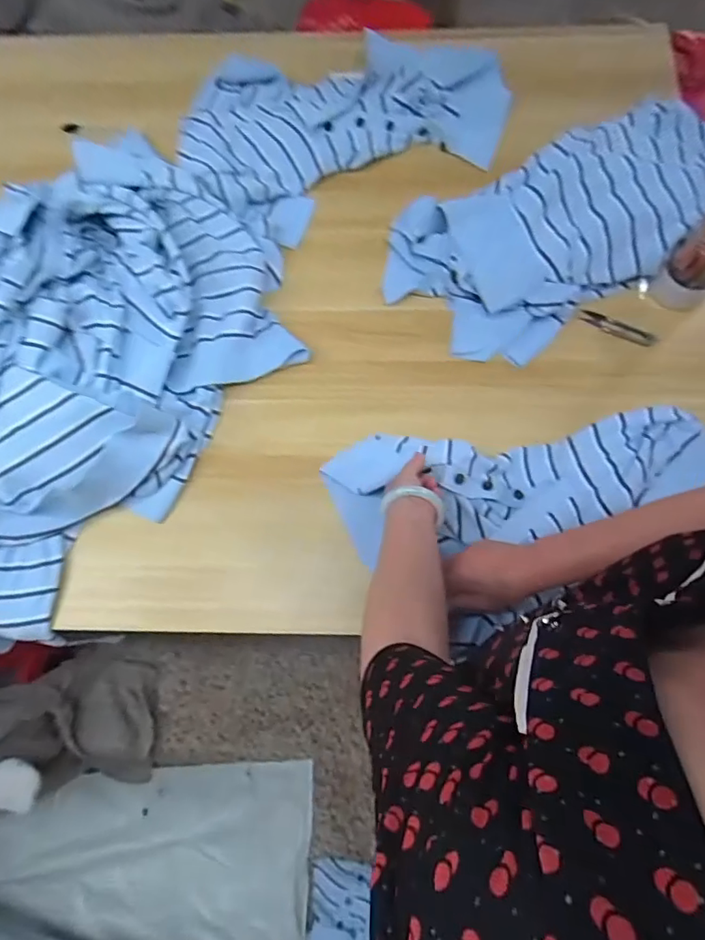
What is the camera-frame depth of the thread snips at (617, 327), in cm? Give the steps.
Edges: (578, 312), (656, 343)
True size across the line of sight ≈ 11.9 cm
Size in the image = sqrt((656 - 578)^2 + (343 - 312)^2) = 84 px
Focal length ≈ 520 px
Distance from the camera = focal length * true size / size in the image = 520 * 11.9 / 84 = 73.7 cm
